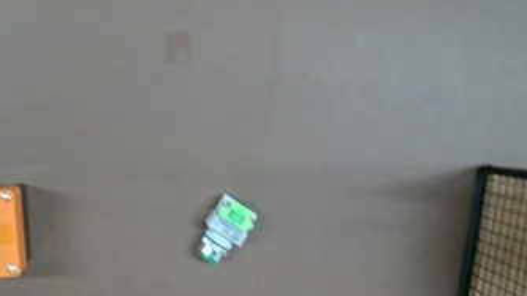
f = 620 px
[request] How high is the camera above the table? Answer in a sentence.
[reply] It's 0.601 meters up.
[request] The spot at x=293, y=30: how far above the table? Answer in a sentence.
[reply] It's 0.000 meters up.
